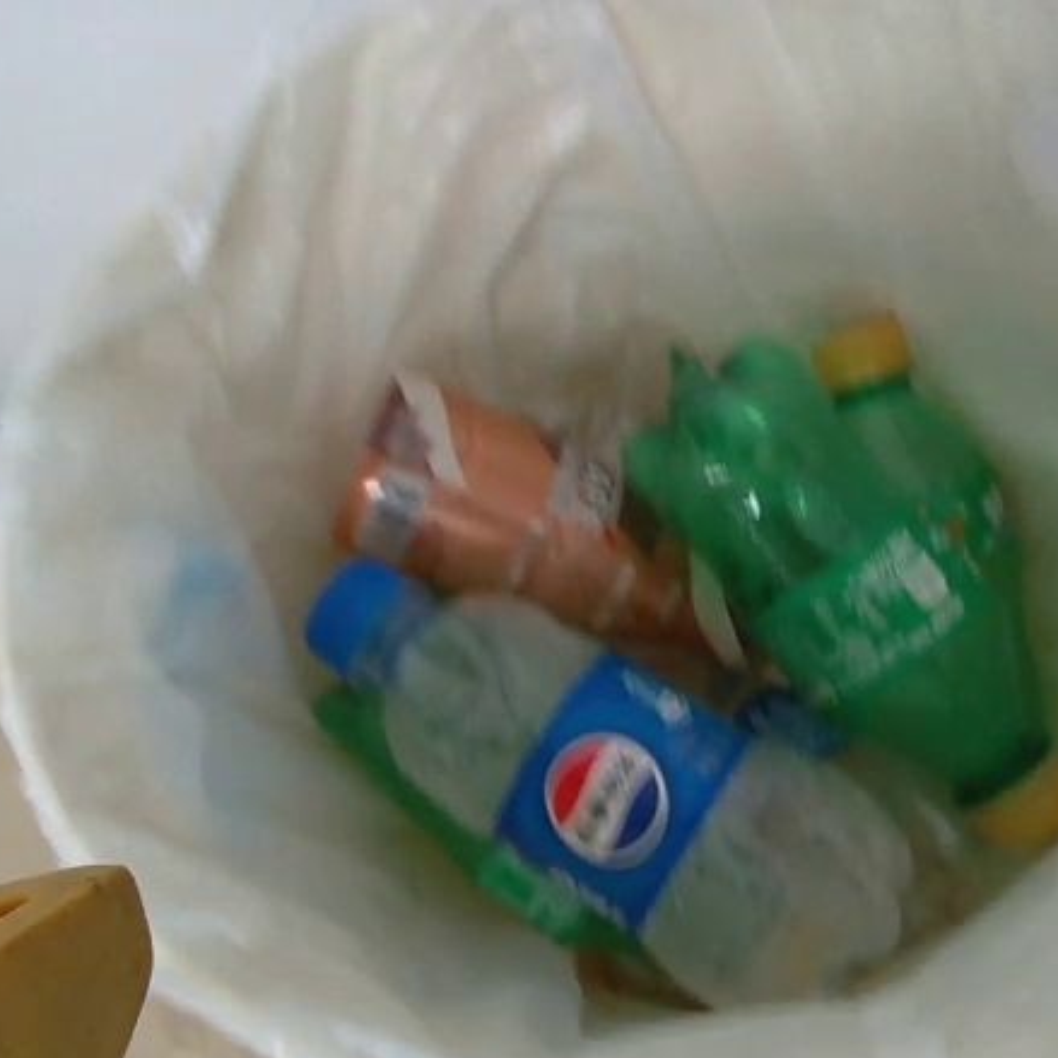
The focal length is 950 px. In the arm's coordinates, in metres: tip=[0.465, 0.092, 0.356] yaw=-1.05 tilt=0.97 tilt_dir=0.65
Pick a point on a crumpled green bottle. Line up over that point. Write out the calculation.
Crumpled green bottle: at (859, 579)
Going straight down, the gripper lands at: (739, 1004)
Error right in the picture ≈ 0.039 m
Error up in the picture ≈ 0.104 m
Picture right, in the arm's axes = (cos(yaw), sin(yaw)) = (cos(-1.05), sin(-1.05)) = (0.498, -0.867)
Picture up, in the arm's axes = (-sin(yaw), cos(yaw)) = (0.867, 0.498)
Move = error right · picture right + error up · picture up = 0.039 · (0.498, -0.867) + 0.104 · (0.867, 0.498) = (0.110, 0.018) m
Target = tip + move = (0.465, 0.092) + (0.110, 0.018) = (0.575, 0.110) m
Length of the move = √(0.110² + 0.018²) = 0.111 m
Lined up before moving (within 0.02 m)? 0.111 ≥ 0.02, so no
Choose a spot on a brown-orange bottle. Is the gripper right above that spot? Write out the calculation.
Brown-orange bottle: at (485, 512)
Going straight down, the gripper lands at: (739, 1004)
Error right in the picture ≈ -0.063 m
Error up in the picture ≈ 0.129 m
Picture right, in the arm's axes = (cos(yaw), sin(yaw)) = (cos(-1.05), sin(-1.05)) = (0.498, -0.867)
Picture up, in the arm's axes = (-sin(yaw), cos(yaw)) = (0.867, 0.498)
Move = error right · picture right + error up · picture up = -0.063 · (0.498, -0.867) + 0.129 · (0.867, 0.498) = (0.080, 0.119) m
Target = tip + move = (0.465, 0.092) + (0.080, 0.119) = (0.545, 0.211) m
Length of the move = √(0.080² + 0.119²) = 0.143 m
Lined up (within 0.02 m)? 0.143 ≥ 0.02, so no
